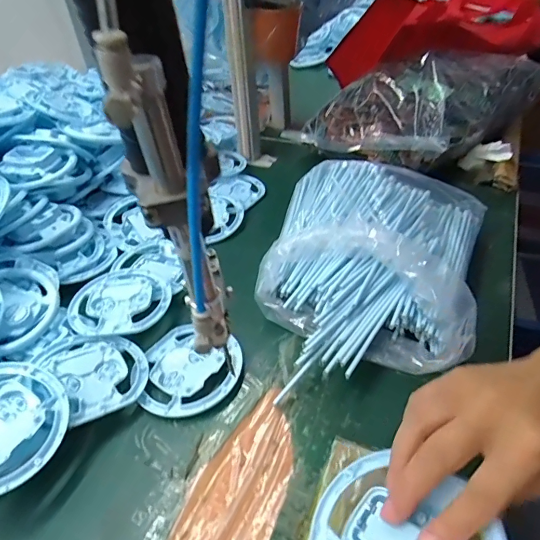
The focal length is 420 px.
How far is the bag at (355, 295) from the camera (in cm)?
44.5
